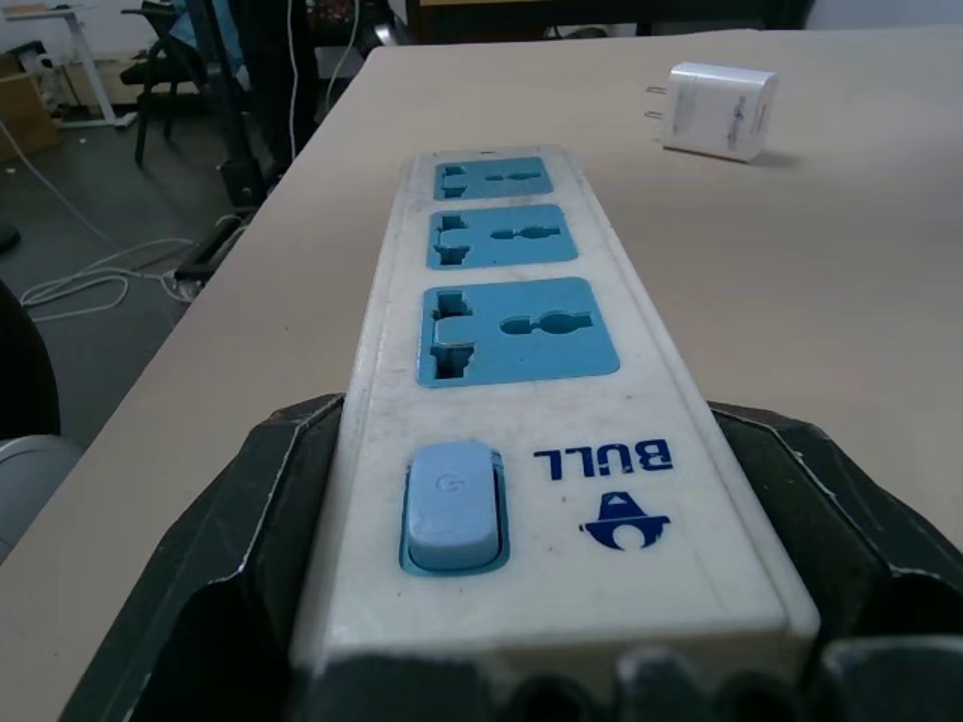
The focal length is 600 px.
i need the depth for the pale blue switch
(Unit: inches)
Roughly 2.6 inches from the viewpoint.

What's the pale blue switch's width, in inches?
Somewhere near 0.4 inches.

